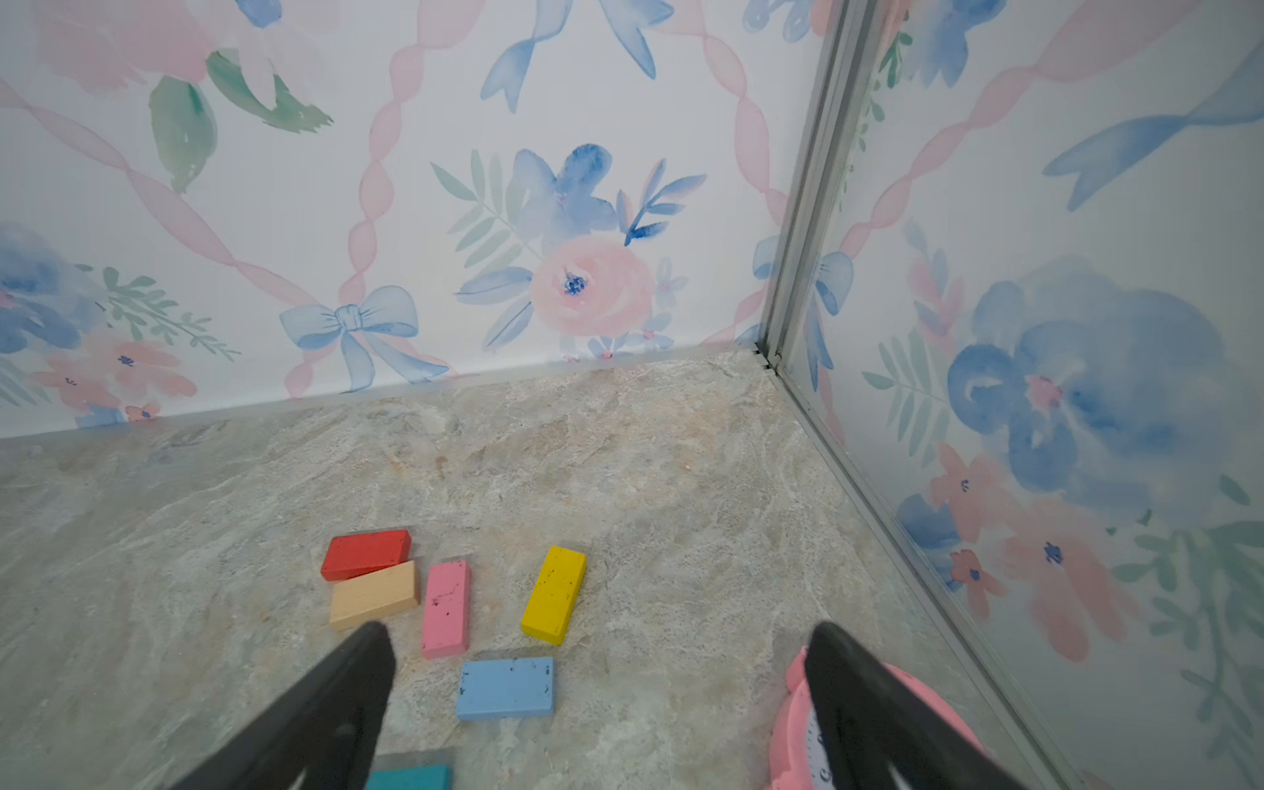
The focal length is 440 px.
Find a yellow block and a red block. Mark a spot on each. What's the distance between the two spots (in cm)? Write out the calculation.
Yellow block: at (546, 618), depth: about 31.0 cm
Red block: at (366, 552), depth: about 35.0 cm
Gap in the image plane: about 15.1 cm
Depth gap = 35.0 - 31.0 = 4.0 cm
Distance = sqrt(gap in the image plane^2 + depth gap^2) = sqrt(15.1^2 + 4.0^2) = 15.6 cm
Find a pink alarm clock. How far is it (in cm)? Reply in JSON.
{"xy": [796, 750], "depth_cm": 23.5}
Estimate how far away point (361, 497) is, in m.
0.405
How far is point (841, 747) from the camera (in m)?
0.083
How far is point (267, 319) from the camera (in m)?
0.475
